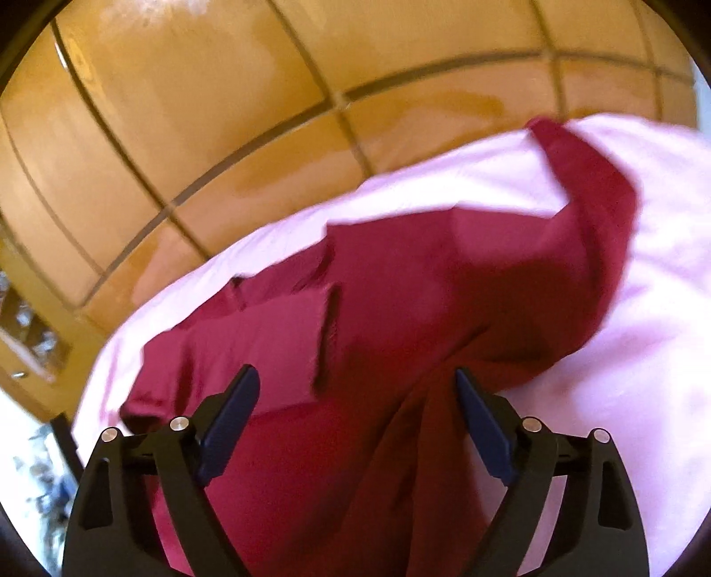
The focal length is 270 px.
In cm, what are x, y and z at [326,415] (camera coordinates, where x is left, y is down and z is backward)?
(1.9, 7.7, -16.7)

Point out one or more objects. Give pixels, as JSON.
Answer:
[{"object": "bedspread", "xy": [645, 355]}]

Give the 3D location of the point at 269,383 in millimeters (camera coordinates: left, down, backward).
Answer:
(67, 67, -199)

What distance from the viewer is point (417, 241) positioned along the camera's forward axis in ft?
0.74

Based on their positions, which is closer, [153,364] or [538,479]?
[538,479]

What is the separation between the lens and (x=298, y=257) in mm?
281

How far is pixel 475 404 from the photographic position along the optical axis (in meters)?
0.09

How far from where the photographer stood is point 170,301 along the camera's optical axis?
17.39 inches

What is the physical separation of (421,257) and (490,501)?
17.9 cm

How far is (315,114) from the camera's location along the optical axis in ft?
1.13

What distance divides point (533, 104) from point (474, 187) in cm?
27.8

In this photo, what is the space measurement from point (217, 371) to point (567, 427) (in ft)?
0.90

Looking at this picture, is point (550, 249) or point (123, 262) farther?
point (123, 262)

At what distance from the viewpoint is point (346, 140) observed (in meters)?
0.38

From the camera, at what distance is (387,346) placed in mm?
180

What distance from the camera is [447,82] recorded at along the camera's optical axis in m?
0.30

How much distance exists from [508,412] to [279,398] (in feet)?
0.53

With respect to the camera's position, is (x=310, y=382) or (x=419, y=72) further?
(x=419, y=72)
